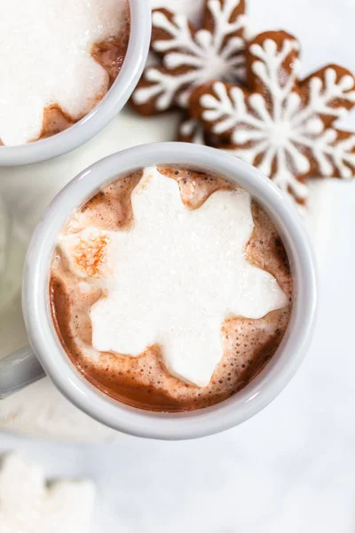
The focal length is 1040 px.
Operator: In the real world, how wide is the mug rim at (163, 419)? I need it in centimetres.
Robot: Probably around 8.6 cm.
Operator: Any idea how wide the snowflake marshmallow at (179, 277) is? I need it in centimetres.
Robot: That'd be about 6.8 cm.
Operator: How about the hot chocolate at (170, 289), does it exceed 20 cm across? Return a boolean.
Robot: false
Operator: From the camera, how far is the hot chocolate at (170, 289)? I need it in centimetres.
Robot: The camera is 30.4 cm from the hot chocolate at (170, 289).
